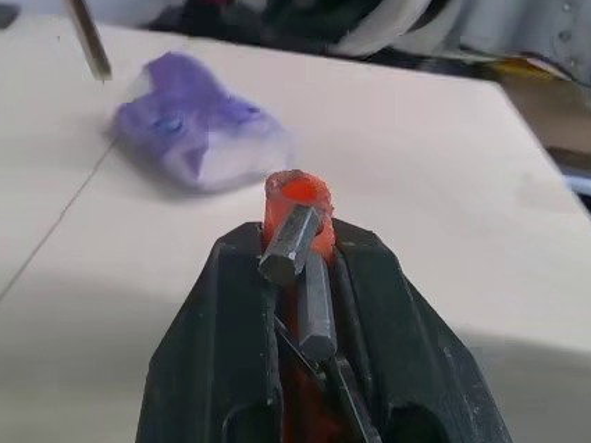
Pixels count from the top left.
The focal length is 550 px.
> Say which is more distant from the camera: the purple tissue pack @ x=191, y=124 or the hex key holder @ x=291, y=206. Format: JSON
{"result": "purple tissue pack"}
> Say which is more distant from the camera: the spot at pixel x=317, y=236 or the spot at pixel x=544, y=39. Format: JSON
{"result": "spot at pixel x=544, y=39"}
> Say which is more distant from the camera: the spot at pixel x=358, y=32 or the spot at pixel x=106, y=181. Format: JSON
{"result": "spot at pixel x=106, y=181"}
> Estimate depth: the spot at pixel x=231, y=325. (in cm) Format: JSON
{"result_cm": 6.6}
